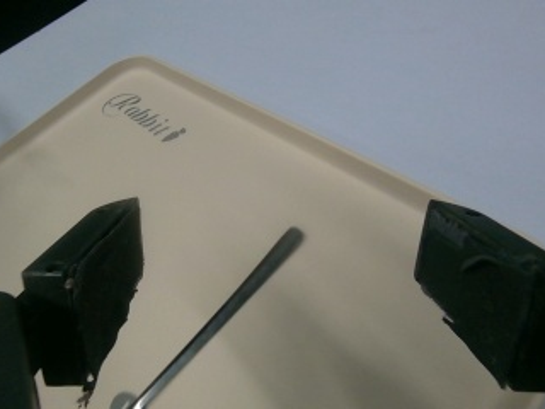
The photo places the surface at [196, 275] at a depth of twenty-one centimetres.
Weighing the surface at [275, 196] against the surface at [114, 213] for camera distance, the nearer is the surface at [114, 213].
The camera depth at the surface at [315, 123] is twenty-six centimetres.
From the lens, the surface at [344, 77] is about twenty-eight centimetres away.
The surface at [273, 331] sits eighteen centimetres from the camera.
